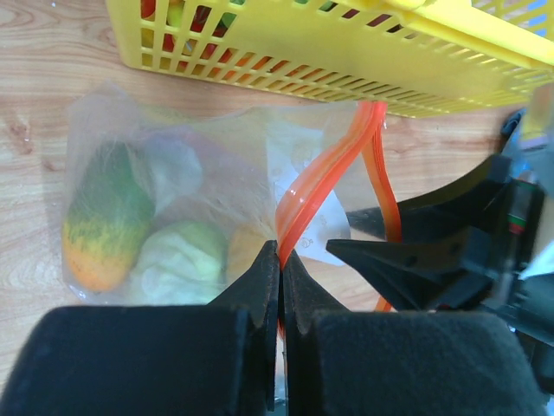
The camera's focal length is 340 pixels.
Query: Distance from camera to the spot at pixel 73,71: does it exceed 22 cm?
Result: Yes.
